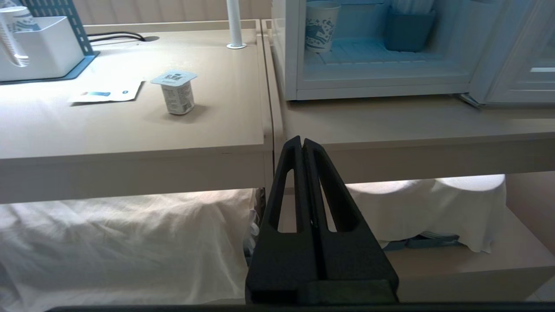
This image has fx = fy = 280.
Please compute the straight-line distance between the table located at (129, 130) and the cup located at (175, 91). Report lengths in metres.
~0.102 metres
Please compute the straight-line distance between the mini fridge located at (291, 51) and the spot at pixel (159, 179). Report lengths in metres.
~0.306 metres
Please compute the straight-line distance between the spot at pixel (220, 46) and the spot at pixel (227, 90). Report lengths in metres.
~0.302 metres
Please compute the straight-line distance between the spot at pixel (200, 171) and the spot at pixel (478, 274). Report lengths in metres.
~0.866 metres
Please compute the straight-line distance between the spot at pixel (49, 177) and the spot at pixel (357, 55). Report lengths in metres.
~0.608 metres
